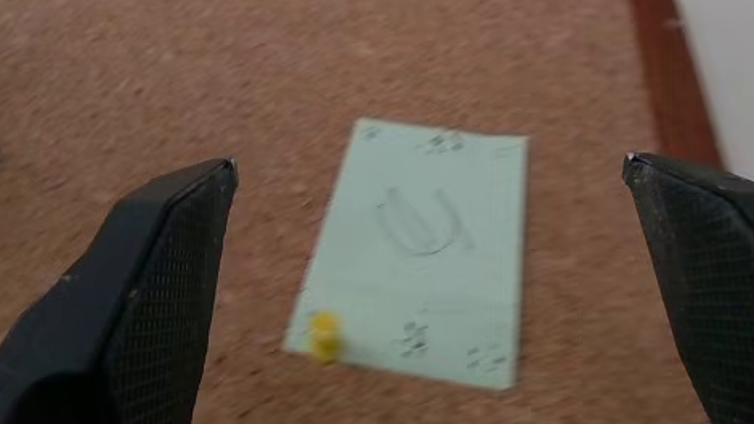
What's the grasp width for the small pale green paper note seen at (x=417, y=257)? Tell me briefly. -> The small pale green paper note seen at (x=417, y=257) measures 5.1 centimeters across.
